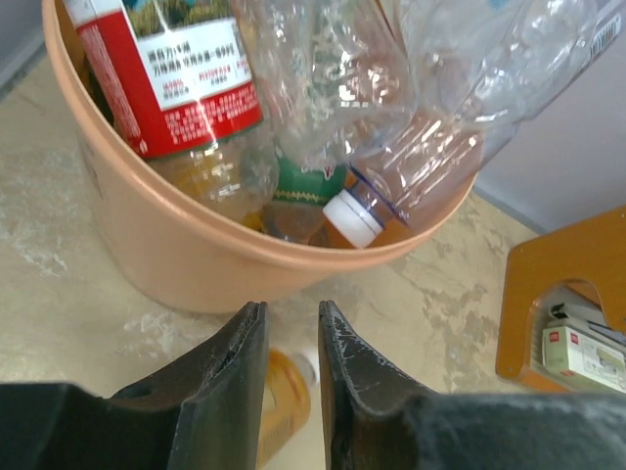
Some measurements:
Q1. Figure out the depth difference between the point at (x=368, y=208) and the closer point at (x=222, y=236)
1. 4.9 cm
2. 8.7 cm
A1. 1. 4.9 cm

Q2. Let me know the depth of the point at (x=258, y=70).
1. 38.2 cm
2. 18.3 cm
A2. 2. 18.3 cm

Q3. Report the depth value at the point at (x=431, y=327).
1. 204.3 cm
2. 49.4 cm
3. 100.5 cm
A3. 2. 49.4 cm

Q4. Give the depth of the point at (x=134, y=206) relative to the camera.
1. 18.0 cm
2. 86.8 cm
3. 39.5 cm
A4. 1. 18.0 cm

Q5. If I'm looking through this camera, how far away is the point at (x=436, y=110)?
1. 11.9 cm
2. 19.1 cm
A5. 2. 19.1 cm

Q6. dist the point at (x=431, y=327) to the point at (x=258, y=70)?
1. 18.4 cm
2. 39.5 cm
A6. 2. 39.5 cm

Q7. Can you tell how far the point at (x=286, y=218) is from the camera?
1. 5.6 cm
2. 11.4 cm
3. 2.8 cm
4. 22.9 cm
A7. 4. 22.9 cm

